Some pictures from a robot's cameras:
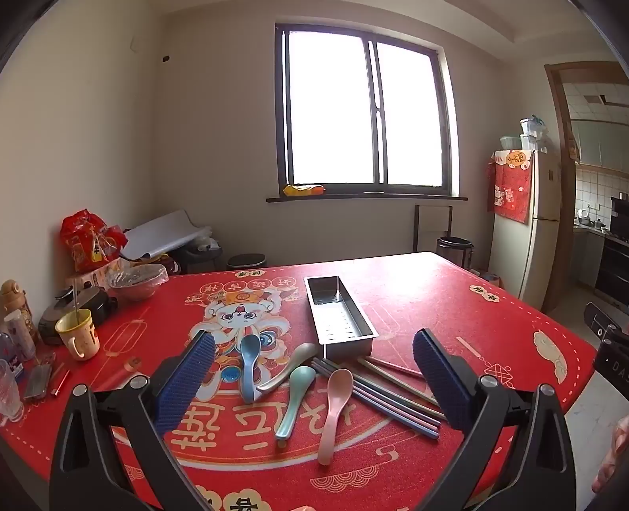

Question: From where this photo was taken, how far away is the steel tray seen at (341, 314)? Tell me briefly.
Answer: About 52.1 cm from the camera.

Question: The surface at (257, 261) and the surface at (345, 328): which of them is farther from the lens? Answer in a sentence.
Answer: The surface at (257, 261) is more distant.

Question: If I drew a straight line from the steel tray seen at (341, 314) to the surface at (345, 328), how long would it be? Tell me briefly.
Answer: Roughly 5.7 cm.

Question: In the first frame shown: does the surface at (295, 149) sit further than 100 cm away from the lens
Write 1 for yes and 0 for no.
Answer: 1

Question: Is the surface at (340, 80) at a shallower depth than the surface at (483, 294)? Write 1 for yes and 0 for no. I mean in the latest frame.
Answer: 0

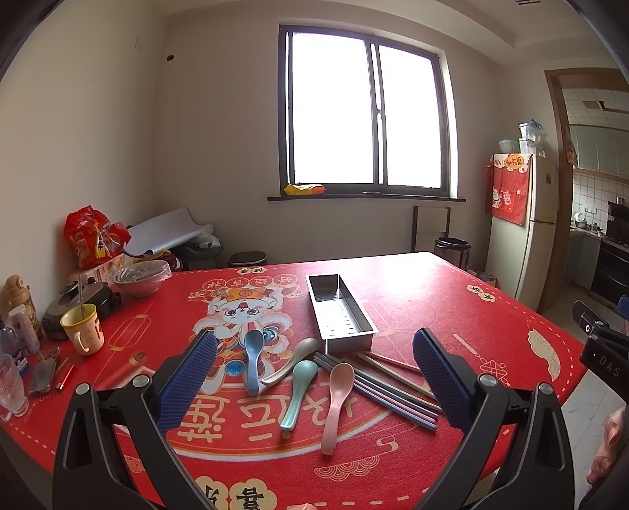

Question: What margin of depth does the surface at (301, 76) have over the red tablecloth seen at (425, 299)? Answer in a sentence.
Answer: That's about 77.4 cm.

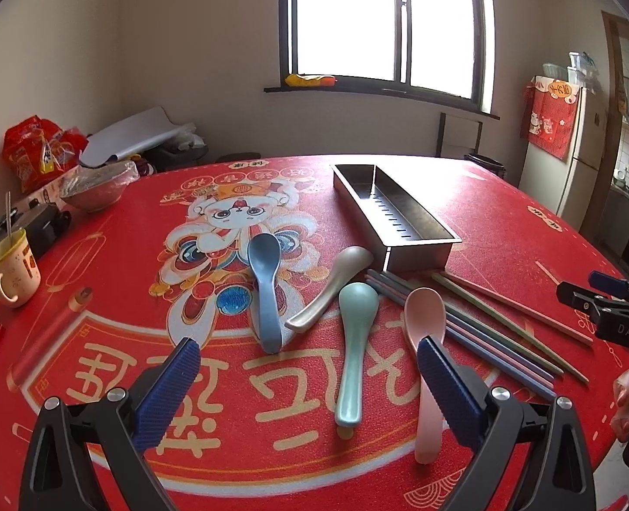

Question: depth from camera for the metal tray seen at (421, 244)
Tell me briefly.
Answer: 25.7 cm.

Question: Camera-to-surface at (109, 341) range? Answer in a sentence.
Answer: I'd estimate 19.0 cm.

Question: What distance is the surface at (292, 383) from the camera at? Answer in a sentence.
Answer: It's about 17.8 cm away.

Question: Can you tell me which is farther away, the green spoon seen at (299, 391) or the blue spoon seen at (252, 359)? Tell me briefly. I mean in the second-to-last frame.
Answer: The blue spoon, by depth.

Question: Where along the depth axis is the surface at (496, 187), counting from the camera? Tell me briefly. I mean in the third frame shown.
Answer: 56.5 cm.

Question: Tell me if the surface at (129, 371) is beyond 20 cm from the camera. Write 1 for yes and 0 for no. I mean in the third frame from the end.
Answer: 1

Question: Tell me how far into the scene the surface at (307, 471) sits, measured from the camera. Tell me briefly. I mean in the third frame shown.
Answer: 12.3 cm.

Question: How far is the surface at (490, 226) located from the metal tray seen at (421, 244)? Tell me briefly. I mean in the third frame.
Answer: Close to 23.2 cm.

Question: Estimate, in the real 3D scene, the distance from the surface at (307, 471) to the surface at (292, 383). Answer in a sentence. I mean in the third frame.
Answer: They're about 6.7 cm apart.

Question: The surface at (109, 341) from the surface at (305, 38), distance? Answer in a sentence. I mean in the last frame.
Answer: They're about 156.0 cm apart.

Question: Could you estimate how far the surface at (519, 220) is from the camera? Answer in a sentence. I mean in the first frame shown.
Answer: That's 136.1 cm.

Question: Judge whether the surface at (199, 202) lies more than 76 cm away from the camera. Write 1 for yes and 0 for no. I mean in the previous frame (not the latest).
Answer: 1

